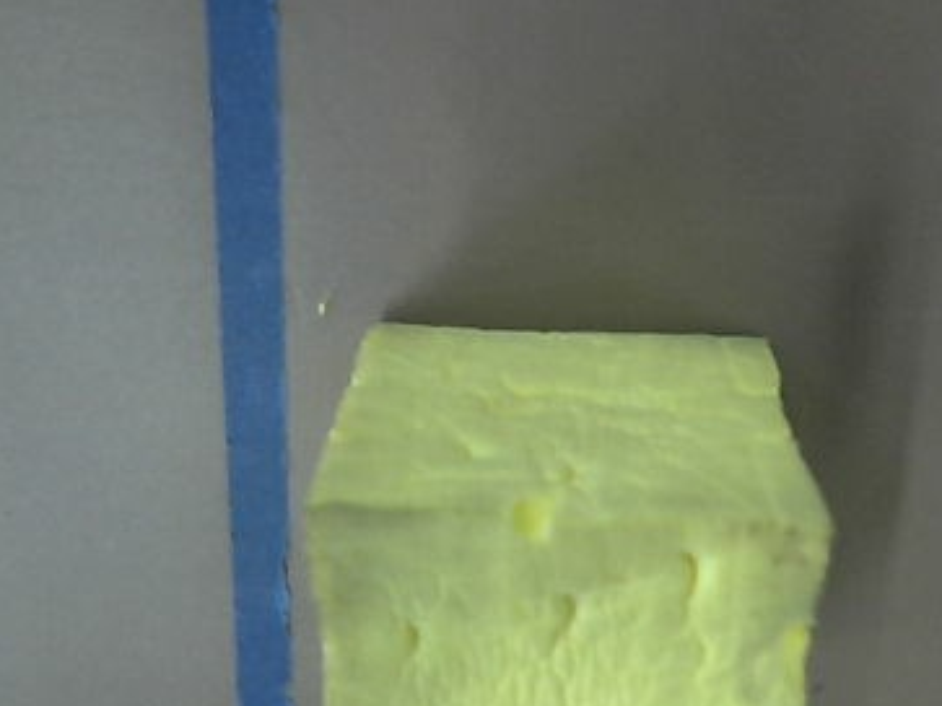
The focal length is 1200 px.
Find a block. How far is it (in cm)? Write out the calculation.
Position in the image: (569, 530)
Edges: (318, 608), (808, 630)
Apparent span = √((808 − 318)² + (630 − 608)²) = 490 px
Actual span ≈ 5.6 cm
Depth = focal length × actual span / apparent span = 1200 × 5.6 / 490 = 13.7 cm
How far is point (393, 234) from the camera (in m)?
0.181
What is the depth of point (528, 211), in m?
0.179
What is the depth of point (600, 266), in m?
0.182
